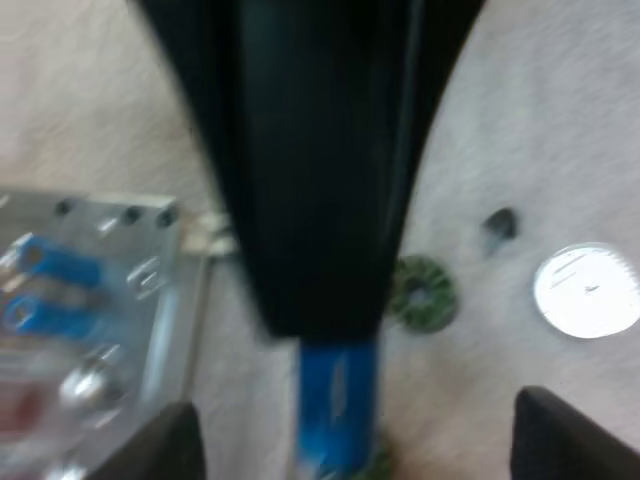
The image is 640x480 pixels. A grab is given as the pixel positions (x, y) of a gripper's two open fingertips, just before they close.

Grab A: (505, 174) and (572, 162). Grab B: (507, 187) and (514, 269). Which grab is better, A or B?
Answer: B

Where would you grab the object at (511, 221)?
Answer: [[468, 224], [536, 232]]

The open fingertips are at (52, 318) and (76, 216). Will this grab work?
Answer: No

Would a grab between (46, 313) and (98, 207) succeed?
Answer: No

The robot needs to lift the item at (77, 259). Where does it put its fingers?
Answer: [[46, 282], [84, 241]]

